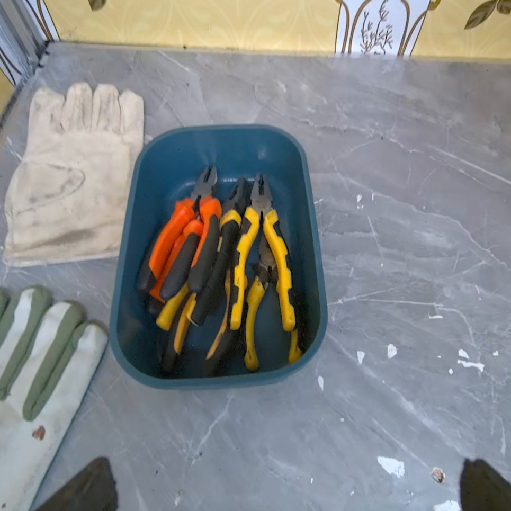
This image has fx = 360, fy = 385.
Looking at the image, is the dark teal storage box at pixel column 157, row 151 situated on the gripper's left or right?
left
On the wrist camera, does the arm need to shift up or down to be pointed dead at the dark teal storage box at pixel column 157, row 151?
up
After going 390 mm forward, am I still short of the dark teal storage box at pixel column 157, row 151?
nope
